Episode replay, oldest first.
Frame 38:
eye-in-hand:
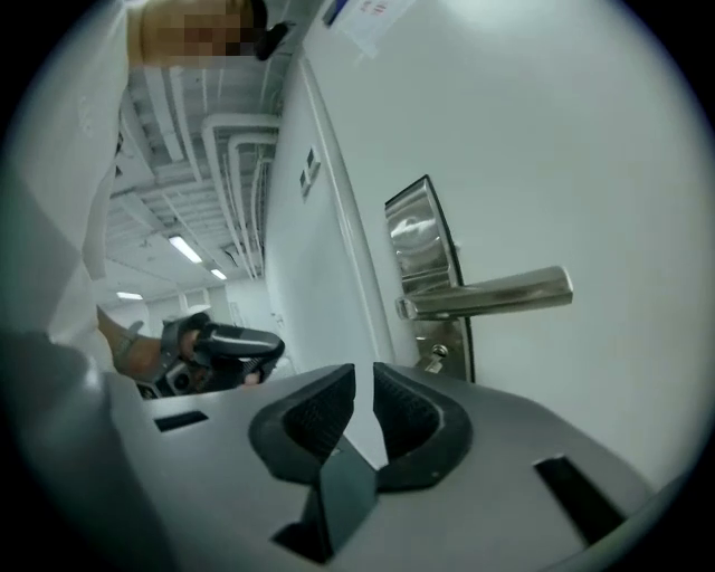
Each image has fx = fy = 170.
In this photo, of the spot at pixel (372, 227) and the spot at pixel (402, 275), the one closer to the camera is the spot at pixel (402, 275).
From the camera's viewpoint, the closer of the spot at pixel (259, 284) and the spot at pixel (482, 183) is the spot at pixel (482, 183).
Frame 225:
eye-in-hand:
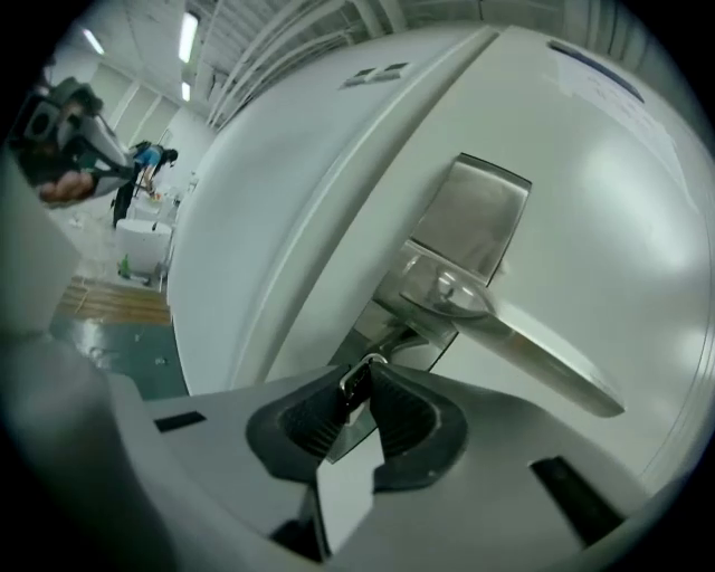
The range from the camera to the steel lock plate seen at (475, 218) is 117 mm.
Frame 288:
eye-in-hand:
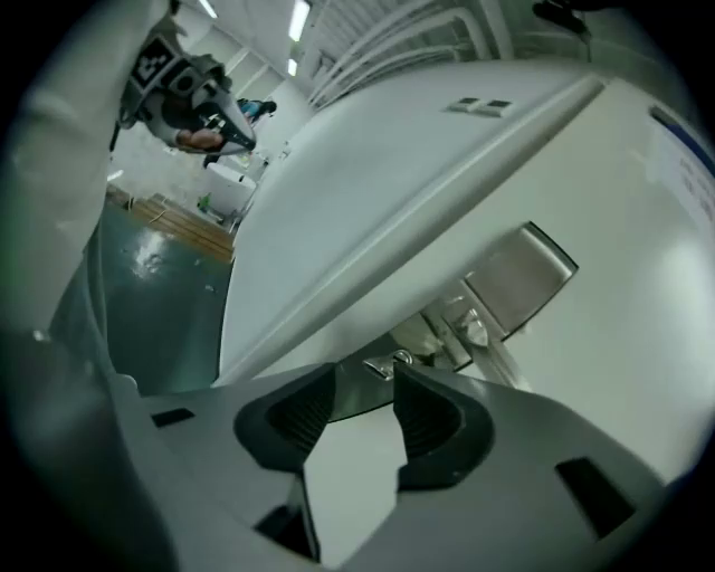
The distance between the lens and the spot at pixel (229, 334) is 681 mm.
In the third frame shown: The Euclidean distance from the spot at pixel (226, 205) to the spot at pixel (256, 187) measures 504 mm.
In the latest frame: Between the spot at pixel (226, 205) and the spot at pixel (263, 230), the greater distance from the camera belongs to the spot at pixel (226, 205).
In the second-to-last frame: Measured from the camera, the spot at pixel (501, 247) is 106 mm away.
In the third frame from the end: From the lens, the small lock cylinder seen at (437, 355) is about 198 mm away.
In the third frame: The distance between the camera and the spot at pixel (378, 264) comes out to 297 mm.
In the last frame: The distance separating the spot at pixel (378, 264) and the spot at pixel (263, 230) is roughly 937 mm.
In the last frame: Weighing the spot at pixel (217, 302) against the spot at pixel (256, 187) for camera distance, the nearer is the spot at pixel (217, 302).
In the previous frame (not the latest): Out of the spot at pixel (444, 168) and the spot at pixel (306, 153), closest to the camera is the spot at pixel (444, 168).
